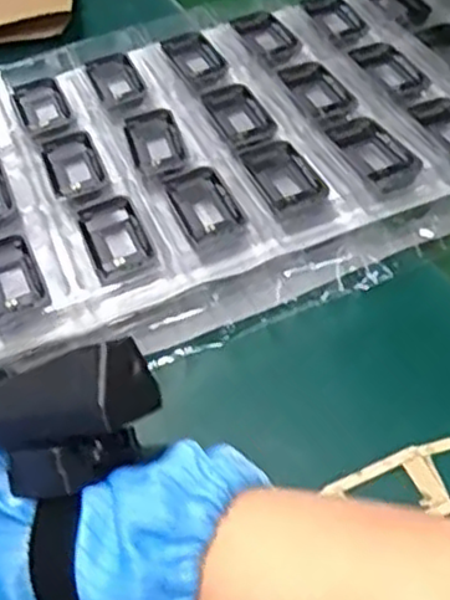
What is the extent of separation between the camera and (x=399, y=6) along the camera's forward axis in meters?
0.669

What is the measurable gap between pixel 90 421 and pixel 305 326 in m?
0.252

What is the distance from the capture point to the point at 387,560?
0.239 meters

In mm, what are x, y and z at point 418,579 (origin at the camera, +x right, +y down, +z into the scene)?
(54, 77, 232)

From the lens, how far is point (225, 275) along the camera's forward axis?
1.632ft

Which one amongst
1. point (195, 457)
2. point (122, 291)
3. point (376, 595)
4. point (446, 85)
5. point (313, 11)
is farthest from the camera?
point (313, 11)

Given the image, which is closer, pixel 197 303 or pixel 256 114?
pixel 197 303

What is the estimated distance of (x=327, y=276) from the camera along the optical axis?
0.505 m

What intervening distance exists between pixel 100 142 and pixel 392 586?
443 mm

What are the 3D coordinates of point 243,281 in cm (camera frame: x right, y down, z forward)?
(1.1, -1.2, 49.9)

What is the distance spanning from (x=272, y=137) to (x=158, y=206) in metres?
0.094

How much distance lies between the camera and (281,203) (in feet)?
1.671

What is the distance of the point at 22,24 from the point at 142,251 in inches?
14.80

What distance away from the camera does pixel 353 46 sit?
0.630 m

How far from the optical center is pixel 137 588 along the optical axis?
24.5 centimetres

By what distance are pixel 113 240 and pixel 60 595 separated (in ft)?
0.885

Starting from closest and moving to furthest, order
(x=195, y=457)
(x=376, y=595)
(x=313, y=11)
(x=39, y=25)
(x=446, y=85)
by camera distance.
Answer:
(x=376, y=595) → (x=195, y=457) → (x=446, y=85) → (x=313, y=11) → (x=39, y=25)

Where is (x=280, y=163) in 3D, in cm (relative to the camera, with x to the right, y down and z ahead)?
(3.6, -8.9, 53.0)

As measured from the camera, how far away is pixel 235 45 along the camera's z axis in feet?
2.103

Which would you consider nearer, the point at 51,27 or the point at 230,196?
the point at 230,196

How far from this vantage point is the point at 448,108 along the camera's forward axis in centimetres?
56.3

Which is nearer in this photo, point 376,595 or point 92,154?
point 376,595

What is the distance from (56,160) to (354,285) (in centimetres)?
23.3
